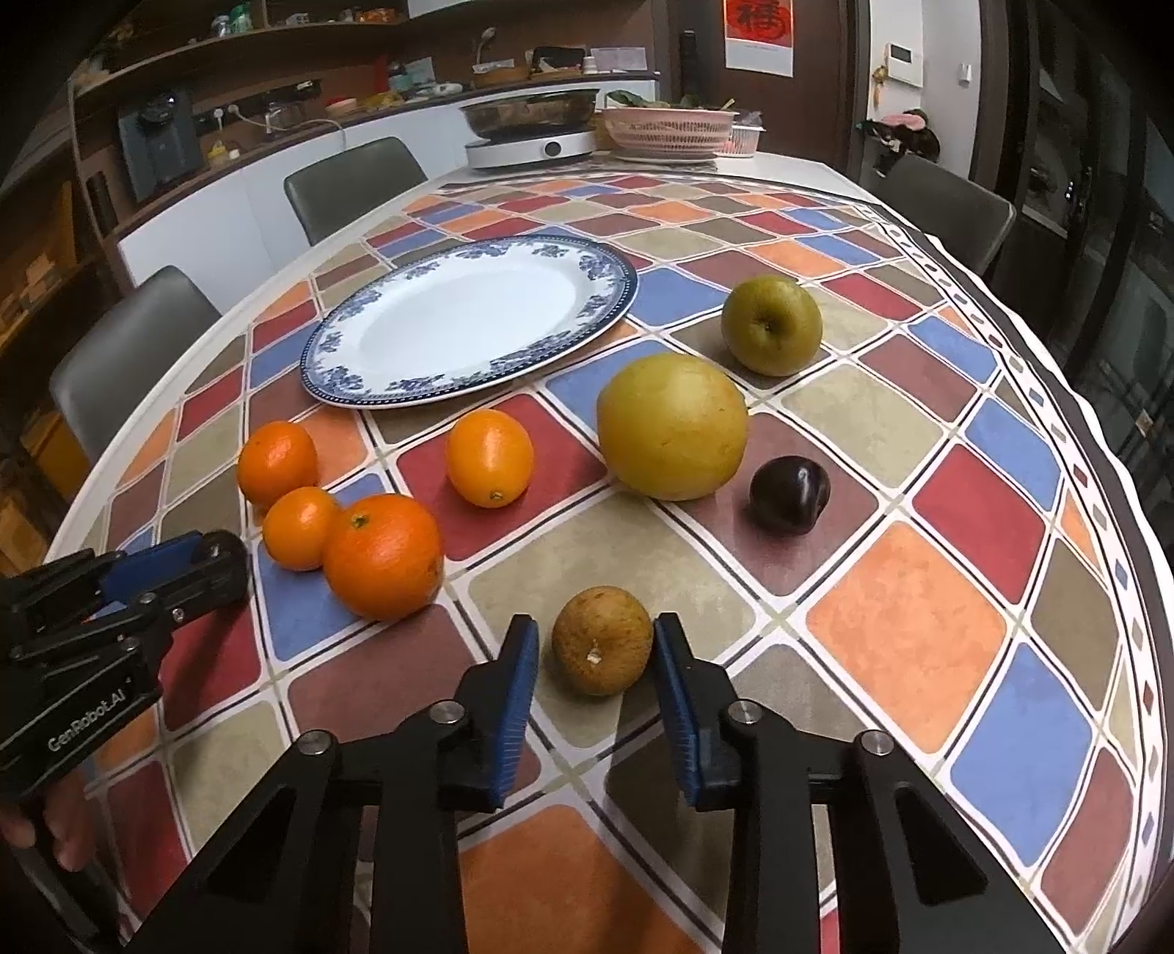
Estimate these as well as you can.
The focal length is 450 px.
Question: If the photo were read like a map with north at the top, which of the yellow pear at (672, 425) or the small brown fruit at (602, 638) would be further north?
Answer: the yellow pear

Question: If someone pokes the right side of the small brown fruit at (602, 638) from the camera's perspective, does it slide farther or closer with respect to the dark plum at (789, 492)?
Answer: farther

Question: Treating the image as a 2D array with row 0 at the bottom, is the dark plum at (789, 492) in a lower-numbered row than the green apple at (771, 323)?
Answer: yes

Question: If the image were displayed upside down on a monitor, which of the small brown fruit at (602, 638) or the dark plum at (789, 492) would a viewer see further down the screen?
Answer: the dark plum

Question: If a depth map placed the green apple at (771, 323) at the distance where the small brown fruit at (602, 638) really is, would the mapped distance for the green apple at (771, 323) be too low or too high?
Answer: too low

